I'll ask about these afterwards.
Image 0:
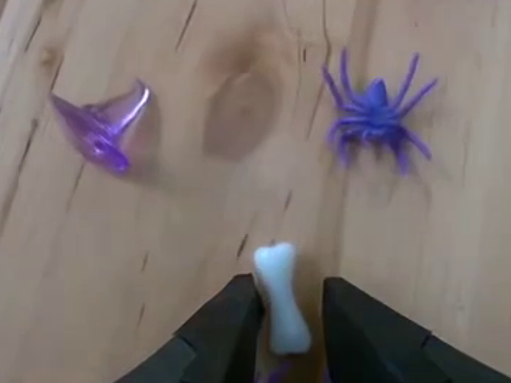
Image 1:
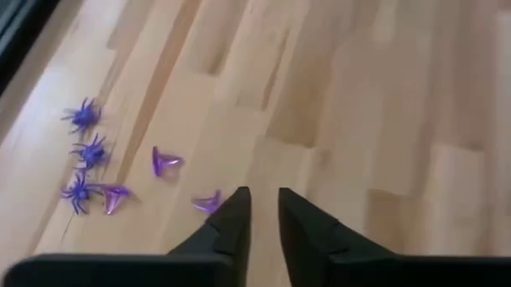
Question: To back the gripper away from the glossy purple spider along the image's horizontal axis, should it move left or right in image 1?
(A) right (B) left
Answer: A

